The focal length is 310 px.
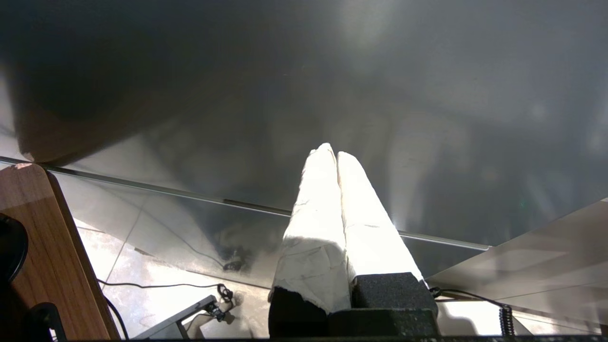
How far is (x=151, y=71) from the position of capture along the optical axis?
0.177 meters
